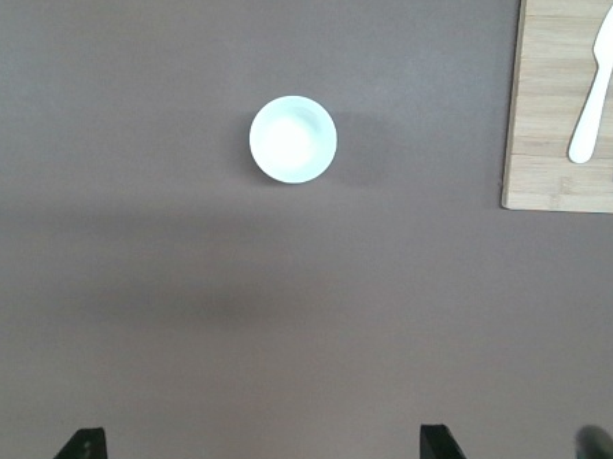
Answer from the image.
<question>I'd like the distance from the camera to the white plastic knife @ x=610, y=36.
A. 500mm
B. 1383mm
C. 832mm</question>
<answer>A. 500mm</answer>
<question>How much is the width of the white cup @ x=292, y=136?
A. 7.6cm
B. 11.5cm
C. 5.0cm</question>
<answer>A. 7.6cm</answer>
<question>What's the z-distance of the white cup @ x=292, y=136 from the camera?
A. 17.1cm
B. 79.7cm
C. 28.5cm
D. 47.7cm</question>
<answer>D. 47.7cm</answer>
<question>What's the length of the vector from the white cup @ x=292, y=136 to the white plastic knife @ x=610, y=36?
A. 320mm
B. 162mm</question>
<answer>A. 320mm</answer>
